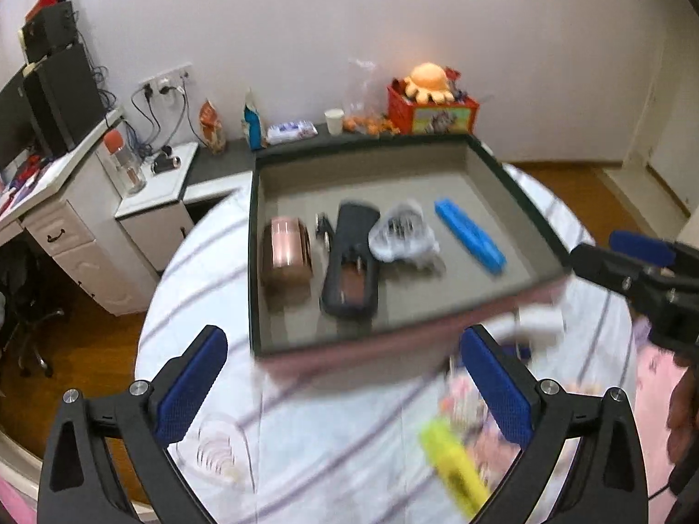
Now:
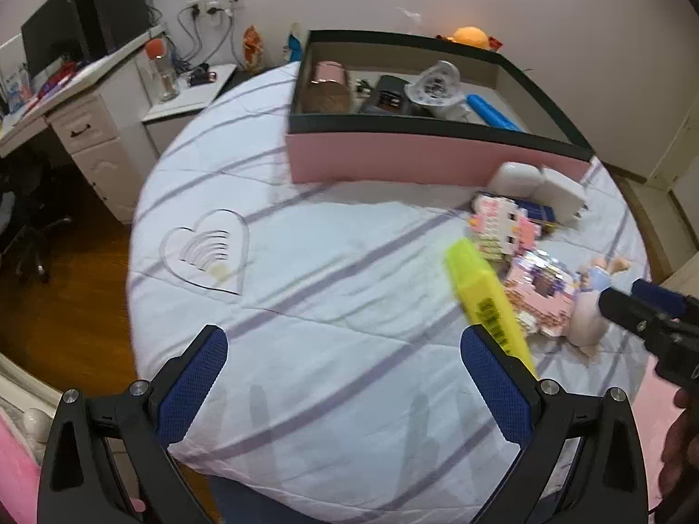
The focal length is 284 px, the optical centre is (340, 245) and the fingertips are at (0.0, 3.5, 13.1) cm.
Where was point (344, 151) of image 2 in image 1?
[313, 360]
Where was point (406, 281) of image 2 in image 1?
[387, 461]
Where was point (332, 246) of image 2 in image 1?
[319, 444]
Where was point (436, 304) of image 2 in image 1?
[414, 475]
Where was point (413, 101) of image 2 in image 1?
[378, 256]
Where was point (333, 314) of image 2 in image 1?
[330, 500]
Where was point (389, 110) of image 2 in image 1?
[353, 283]
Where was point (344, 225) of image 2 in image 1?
[326, 422]
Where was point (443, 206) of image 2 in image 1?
[418, 373]
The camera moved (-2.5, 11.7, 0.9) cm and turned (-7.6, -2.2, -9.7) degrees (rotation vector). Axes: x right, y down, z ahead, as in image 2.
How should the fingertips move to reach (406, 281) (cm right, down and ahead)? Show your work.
In image 1: (387, 461)
Lens distortion: too large to triangulate
Estimated depth ≈ 16.8 cm
Right of the camera = (x - centre x) * depth / focal length = (406 - 340) * 16.8 / 284 = 3.9 cm
Down from the camera = (y - centre y) * depth / focal length = (281 - 245) * 16.8 / 284 = 2.1 cm
Offset = (right, down, depth) - fingertips = (3.9, 2.1, 16.8) - (0.0, 3.5, 13.1) = (3.9, -1.4, 3.7) cm
Is that point where the fingertips would close? no
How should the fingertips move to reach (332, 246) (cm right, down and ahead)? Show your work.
In image 1: (319, 444)
Lens distortion: too large to triangulate
Estimated depth ≈ 18.0 cm
Right of the camera = (x - centre x) * depth / focal length = (332 - 340) * 18.0 / 284 = -0.5 cm
Down from the camera = (y - centre y) * depth / focal length = (246 - 245) * 18.0 / 284 = 0.1 cm
Offset = (right, down, depth) - fingertips = (-0.5, 0.1, 18.0) - (0.0, 3.5, 13.1) = (-0.5, -3.4, 4.9) cm
Is that point where the fingertips would close? no
